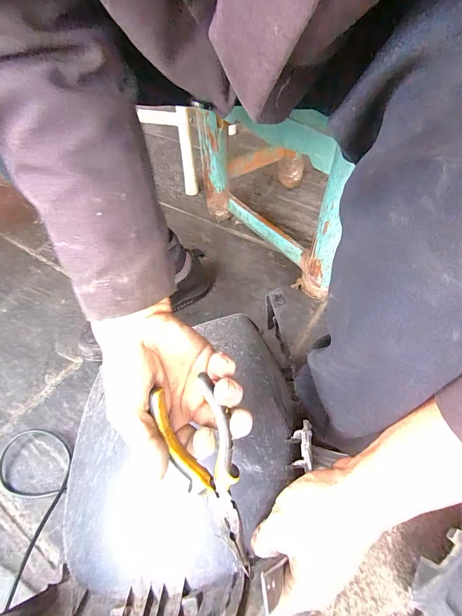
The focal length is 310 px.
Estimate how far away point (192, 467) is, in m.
0.226
